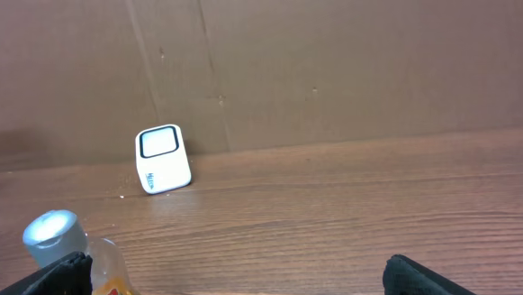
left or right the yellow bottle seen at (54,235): Left.
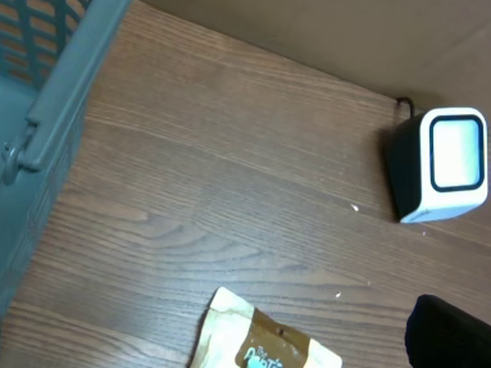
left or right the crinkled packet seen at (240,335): Right.
